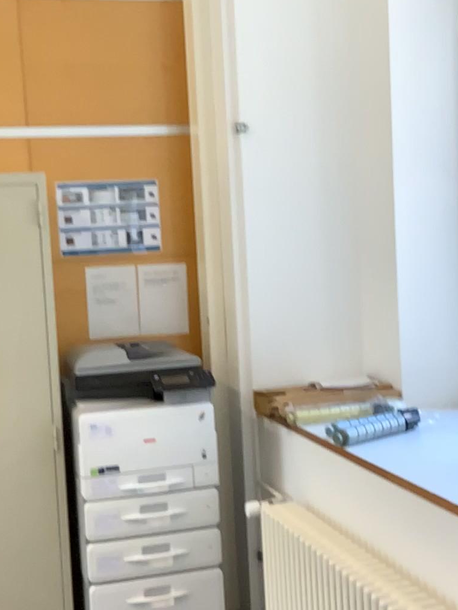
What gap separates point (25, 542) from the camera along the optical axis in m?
3.42

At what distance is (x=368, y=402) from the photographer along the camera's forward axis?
3.56 meters

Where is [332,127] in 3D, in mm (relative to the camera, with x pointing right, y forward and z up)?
(402, 3783, 689)

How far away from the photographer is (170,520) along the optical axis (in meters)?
3.44

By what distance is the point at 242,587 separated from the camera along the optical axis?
3544 mm

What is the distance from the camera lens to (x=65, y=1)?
12.7 ft

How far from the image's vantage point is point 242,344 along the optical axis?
149 inches

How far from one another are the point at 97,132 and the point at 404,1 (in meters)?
1.29

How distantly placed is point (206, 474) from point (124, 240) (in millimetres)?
1073

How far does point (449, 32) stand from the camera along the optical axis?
356cm

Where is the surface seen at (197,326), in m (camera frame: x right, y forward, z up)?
(-0.13, 4.01, -0.09)

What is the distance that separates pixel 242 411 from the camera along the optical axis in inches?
146

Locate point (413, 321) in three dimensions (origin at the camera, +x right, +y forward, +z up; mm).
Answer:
(682, 3601, -61)

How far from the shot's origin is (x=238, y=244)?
3.77 metres
